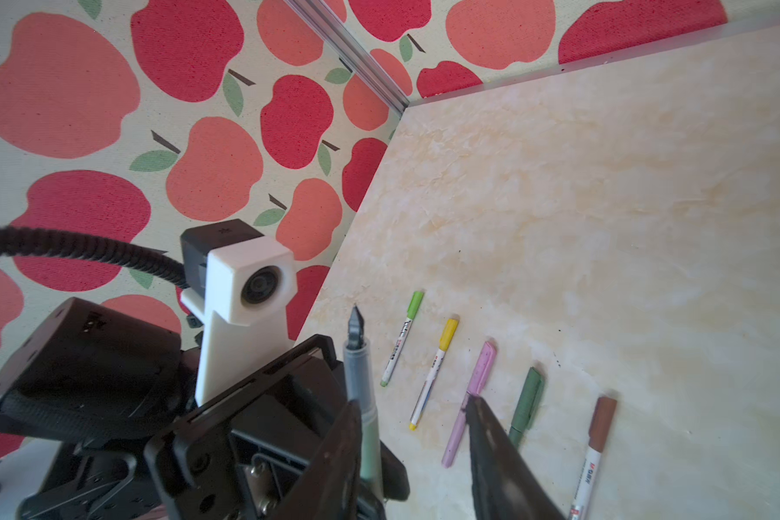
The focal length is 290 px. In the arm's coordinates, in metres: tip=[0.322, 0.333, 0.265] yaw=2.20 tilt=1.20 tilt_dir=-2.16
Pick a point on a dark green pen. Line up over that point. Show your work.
Dark green pen: pixel (532, 388)
Going straight down, the gripper lands at: (599, 439)
Offset right in the picture ≈ -0.046 m
Offset up in the picture ≈ 0.042 m
Picture right, in the arm's axes = (cos(yaw), sin(yaw)) = (cos(2.20), sin(2.20)) = (-0.589, 0.808)
Picture up, in the arm's axes = (-sin(yaw), cos(yaw)) = (-0.808, -0.589)
Move = offset right × picture right + offset up × picture up = -0.046 × (-0.589, 0.808) + 0.042 × (-0.808, -0.589) = (-0.007, -0.062) m
Goal = tip + move = (0.322, 0.333) + (-0.007, -0.062) = (0.315, 0.271) m
Distance to move = √((-0.007)² + (-0.062)²) = 0.062 m
Lined up before moving (within 0.02 m)? 0.062 ≥ 0.02, so no
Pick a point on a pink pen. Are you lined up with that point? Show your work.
Pink pen: pixel (489, 352)
Going straight down, the gripper lands at: (599, 439)
Offset right in the picture ≈ -0.087 m
Offset up in the picture ≈ 0.082 m
Picture right, in the arm's axes = (cos(yaw), sin(yaw)) = (cos(2.20), sin(2.20)) = (-0.589, 0.808)
Picture up, in the arm's axes = (-sin(yaw), cos(yaw)) = (-0.808, -0.589)
Move = offset right × picture right + offset up × picture up = -0.087 × (-0.589, 0.808) + 0.082 × (-0.808, -0.589) = (-0.015, -0.119) m
Goal = tip + move = (0.322, 0.333) + (-0.015, -0.119) = (0.307, 0.214) m
Distance to move = √((-0.015)² + (-0.119)²) = 0.120 m
Lined up (within 0.02 m)? 0.120 ≥ 0.02, so no
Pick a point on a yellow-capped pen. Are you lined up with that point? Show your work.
Yellow-capped pen: pixel (451, 326)
Going straight down, the gripper lands at: (599, 439)
Offset right in the picture ≈ -0.135 m
Offset up in the picture ≈ 0.124 m
Picture right, in the arm's axes = (cos(yaw), sin(yaw)) = (cos(2.20), sin(2.20)) = (-0.589, 0.808)
Picture up, in the arm's axes = (-sin(yaw), cos(yaw)) = (-0.808, -0.589)
Move = offset right × picture right + offset up × picture up = -0.135 × (-0.589, 0.808) + 0.124 × (-0.808, -0.589) = (-0.021, -0.182) m
Goal = tip + move = (0.322, 0.333) + (-0.021, -0.182) = (0.301, 0.151) m
Distance to move = √((-0.021)² + (-0.182)²) = 0.183 m
Lined up (within 0.02 m)? 0.183 ≥ 0.02, so no
